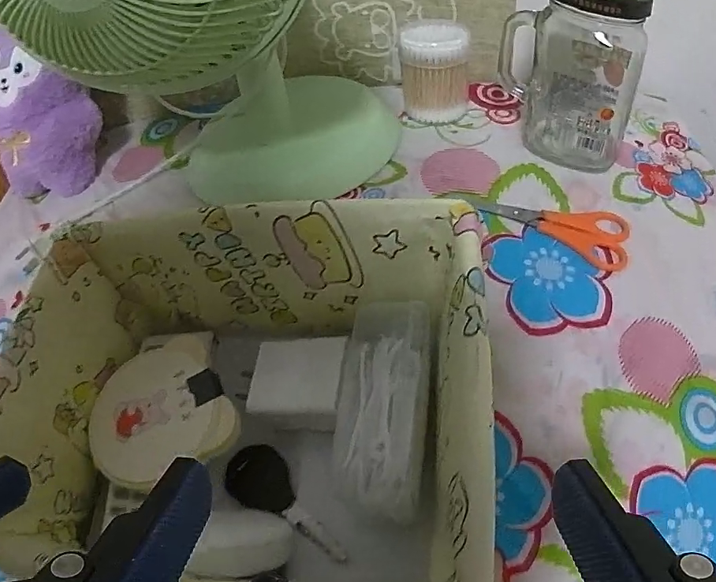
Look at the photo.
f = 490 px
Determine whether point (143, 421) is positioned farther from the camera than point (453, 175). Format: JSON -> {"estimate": false}
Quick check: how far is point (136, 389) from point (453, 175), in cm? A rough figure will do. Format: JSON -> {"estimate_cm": 25}
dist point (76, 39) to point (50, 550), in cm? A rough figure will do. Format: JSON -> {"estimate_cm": 23}
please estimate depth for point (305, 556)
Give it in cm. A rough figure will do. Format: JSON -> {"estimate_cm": 19}
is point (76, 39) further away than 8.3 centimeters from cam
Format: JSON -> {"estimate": true}
